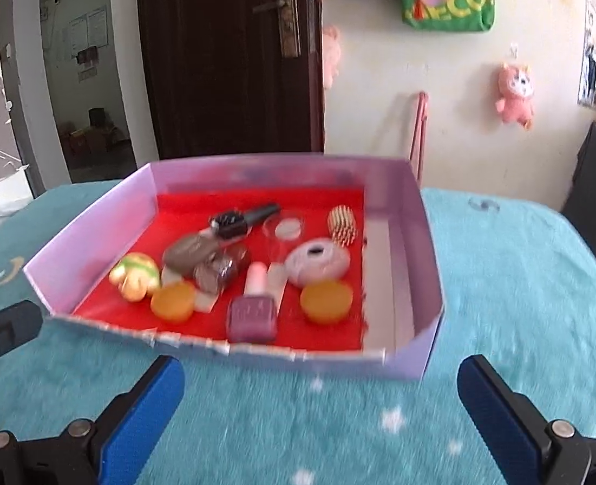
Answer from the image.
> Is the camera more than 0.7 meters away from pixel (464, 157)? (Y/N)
Y
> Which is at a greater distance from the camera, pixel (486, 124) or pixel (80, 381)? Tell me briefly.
As for pixel (486, 124) and pixel (80, 381), the farther away is pixel (486, 124).
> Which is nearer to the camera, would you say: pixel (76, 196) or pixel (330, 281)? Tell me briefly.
Between pixel (76, 196) and pixel (330, 281), the one that comes first in depth is pixel (330, 281).
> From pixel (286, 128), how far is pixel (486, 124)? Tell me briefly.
A string stretched from pixel (286, 128) to pixel (486, 124) would measure 0.774 meters.
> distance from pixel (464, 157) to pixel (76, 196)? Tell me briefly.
A straight line from pixel (464, 157) to pixel (76, 196) would be 1.286 meters long.
